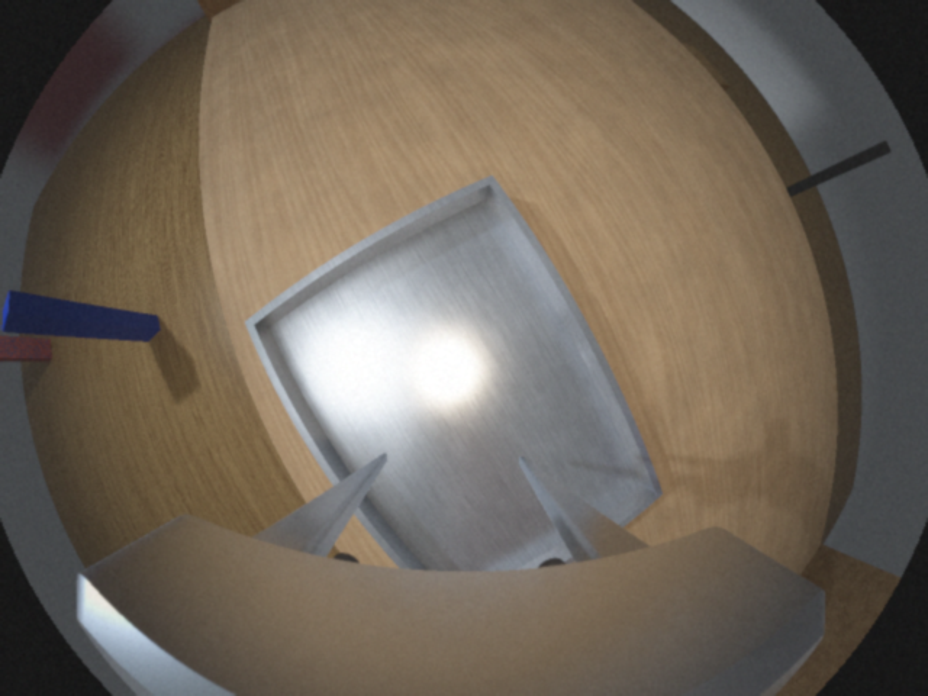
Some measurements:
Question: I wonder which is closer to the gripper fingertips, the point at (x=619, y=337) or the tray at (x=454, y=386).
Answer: the tray

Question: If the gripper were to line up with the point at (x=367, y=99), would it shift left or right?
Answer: left

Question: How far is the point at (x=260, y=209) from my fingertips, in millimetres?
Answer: ~278 mm

